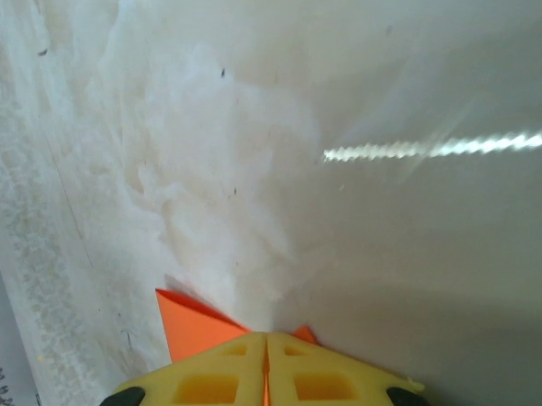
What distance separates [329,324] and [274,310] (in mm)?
17

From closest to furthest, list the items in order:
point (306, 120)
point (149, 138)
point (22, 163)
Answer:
1. point (306, 120)
2. point (149, 138)
3. point (22, 163)

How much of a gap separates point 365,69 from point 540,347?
0.050 meters

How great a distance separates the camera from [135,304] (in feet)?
0.523

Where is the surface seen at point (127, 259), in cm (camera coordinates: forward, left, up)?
(15.3, 6.2, -2.4)

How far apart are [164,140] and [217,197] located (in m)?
0.028

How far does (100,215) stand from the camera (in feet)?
0.538

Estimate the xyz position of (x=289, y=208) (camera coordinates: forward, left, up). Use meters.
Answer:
(0.081, -0.004, -0.001)

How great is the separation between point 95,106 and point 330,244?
11.5cm

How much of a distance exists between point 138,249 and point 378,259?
105 millimetres

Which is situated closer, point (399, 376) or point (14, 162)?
point (399, 376)

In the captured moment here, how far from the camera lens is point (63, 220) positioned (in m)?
0.210

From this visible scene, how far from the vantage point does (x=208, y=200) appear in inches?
3.99

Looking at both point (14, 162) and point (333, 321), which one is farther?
point (14, 162)

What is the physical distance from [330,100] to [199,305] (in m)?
0.082

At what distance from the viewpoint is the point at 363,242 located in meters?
0.069

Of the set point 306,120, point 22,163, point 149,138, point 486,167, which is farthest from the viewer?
point 22,163

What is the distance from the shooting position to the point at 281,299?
3.53 inches

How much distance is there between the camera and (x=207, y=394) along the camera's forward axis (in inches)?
2.77

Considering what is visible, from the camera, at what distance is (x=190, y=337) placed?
0.124 metres

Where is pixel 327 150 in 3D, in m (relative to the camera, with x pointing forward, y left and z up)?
(0.070, -0.011, 0.010)

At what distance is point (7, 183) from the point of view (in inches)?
12.33

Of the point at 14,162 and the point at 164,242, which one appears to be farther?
the point at 14,162
